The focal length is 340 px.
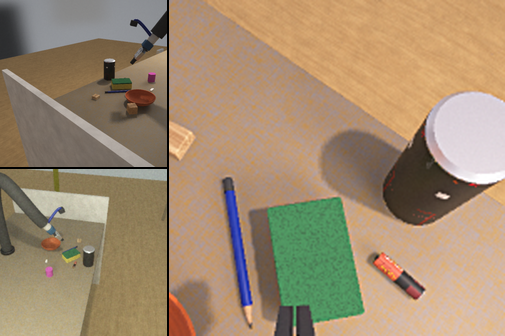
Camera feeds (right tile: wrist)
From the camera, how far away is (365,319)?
291 millimetres

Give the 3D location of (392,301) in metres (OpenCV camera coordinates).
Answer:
(0.050, 0.123, 0.300)

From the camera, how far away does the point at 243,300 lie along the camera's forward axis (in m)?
0.276

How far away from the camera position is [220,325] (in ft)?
0.897

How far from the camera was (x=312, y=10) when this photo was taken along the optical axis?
4.852ft

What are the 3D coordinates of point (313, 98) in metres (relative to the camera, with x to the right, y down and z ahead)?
(-0.027, -0.071, 0.376)

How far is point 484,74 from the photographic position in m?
1.446

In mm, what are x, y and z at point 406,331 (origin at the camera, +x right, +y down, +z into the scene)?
(62, 147, 291)

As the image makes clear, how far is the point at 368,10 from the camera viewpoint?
4.948 feet

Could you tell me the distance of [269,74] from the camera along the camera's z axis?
0.381 meters

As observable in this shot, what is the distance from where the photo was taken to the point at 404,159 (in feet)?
0.907

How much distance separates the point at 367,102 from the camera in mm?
1339
